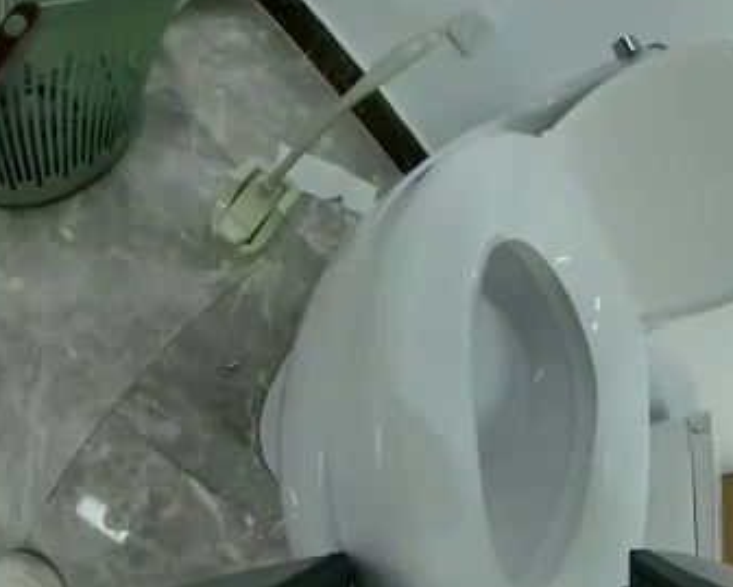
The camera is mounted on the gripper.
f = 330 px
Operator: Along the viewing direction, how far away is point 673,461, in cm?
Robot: ~54.9 cm
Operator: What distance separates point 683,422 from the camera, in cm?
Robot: ~61.3 cm
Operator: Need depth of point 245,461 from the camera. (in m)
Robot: ~0.468 m
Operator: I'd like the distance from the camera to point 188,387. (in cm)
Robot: ~47.7 cm
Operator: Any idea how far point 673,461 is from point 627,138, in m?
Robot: ~0.861 m
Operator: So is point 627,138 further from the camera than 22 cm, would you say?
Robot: Yes
